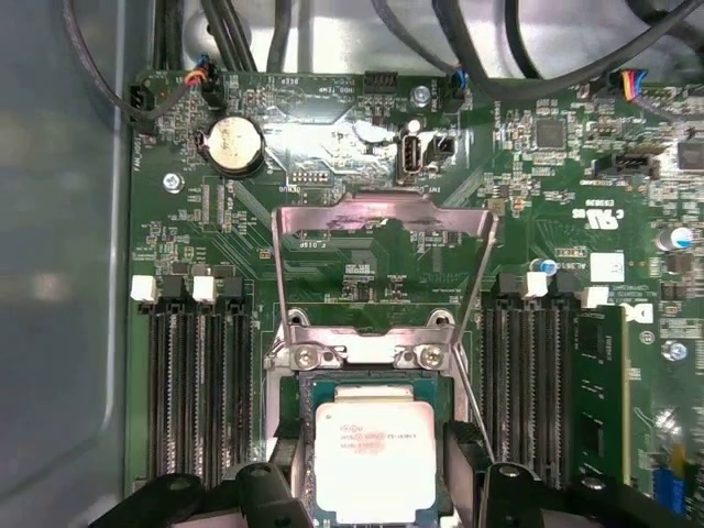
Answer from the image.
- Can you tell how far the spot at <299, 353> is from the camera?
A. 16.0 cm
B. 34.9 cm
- A
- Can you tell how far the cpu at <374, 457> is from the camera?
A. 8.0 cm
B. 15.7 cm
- B
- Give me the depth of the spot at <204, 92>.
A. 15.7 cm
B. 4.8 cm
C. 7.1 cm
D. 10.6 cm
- A
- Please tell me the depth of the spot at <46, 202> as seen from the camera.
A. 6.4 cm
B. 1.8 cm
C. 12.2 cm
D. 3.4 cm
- C
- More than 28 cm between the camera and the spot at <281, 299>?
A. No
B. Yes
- A
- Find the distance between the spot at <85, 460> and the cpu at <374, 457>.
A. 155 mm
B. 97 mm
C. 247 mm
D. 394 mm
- B
